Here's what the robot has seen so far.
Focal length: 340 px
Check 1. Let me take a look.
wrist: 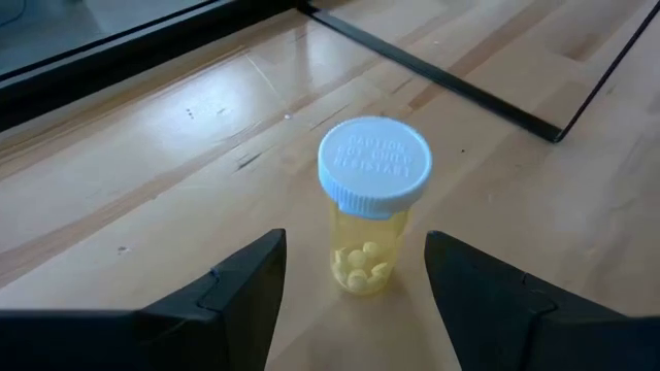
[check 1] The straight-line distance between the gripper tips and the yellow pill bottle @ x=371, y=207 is 3.0 cm.
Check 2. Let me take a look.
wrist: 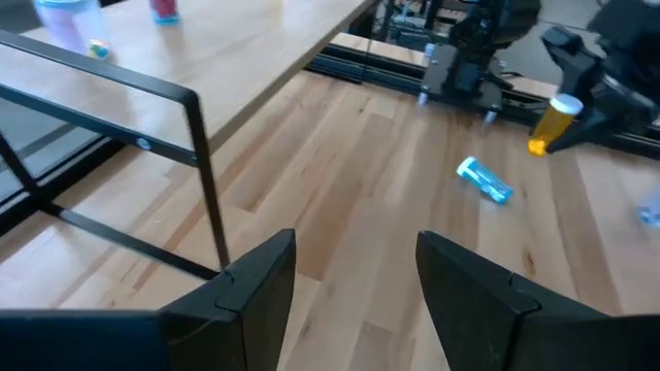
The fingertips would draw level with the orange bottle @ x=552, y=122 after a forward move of 21.4 cm.
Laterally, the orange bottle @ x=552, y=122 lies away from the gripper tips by 19.4 cm to the right.
